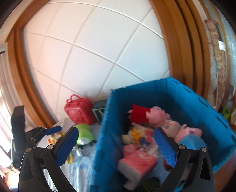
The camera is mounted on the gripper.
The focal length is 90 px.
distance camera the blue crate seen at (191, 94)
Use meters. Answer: It's 0.294 meters away.
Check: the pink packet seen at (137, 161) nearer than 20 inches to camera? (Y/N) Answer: Y.
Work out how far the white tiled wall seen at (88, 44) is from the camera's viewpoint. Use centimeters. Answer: 62.4 centimeters from the camera.
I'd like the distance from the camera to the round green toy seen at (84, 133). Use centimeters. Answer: The depth is 57.5 centimeters.
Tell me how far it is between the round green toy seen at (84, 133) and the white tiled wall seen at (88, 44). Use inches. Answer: Just about 27.4 inches.
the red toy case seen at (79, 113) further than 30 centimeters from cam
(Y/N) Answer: Y.
